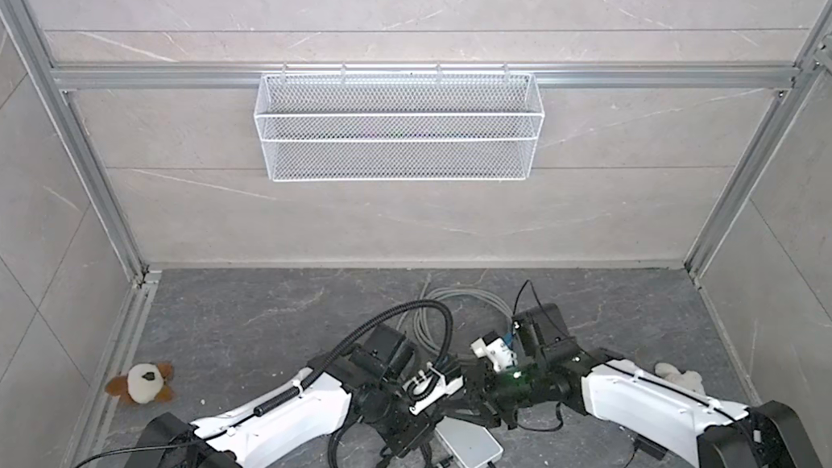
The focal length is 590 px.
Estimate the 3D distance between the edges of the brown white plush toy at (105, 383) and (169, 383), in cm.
10.2
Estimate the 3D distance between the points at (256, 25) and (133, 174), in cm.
39.1
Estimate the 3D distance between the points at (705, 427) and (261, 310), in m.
0.84
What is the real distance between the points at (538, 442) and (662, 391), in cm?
40.3
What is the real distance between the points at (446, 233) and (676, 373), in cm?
50.4
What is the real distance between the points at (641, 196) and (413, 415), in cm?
68.3
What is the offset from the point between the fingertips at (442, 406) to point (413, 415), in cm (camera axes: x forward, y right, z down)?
-9.1, -4.7, -0.2
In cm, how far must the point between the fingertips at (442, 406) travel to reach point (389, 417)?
14.7
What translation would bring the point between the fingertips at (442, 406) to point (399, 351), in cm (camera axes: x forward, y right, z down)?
-14.8, -6.8, -9.2
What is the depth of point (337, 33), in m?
0.90
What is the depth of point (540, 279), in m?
1.22
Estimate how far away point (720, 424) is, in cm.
52.2
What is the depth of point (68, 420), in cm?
104.8
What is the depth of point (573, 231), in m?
1.21
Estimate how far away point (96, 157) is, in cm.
106.5
